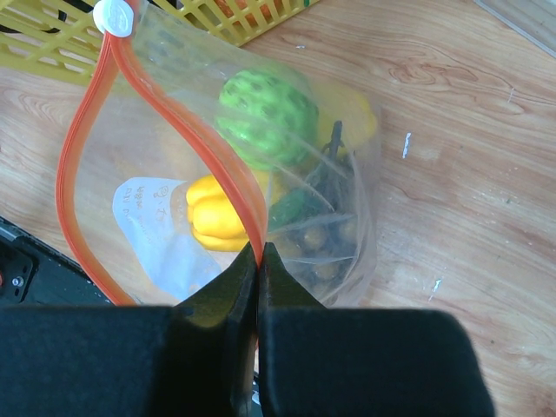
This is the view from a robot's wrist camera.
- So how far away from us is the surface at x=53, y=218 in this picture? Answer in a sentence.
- In this image, the depth of the surface at x=53, y=218 is roughly 45.5cm.
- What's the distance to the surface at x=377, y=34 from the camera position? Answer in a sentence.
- The depth of the surface at x=377, y=34 is 34.7cm.
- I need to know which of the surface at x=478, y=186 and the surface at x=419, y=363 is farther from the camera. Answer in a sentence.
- Measured from the camera, the farther of the surface at x=478, y=186 and the surface at x=419, y=363 is the surface at x=478, y=186.
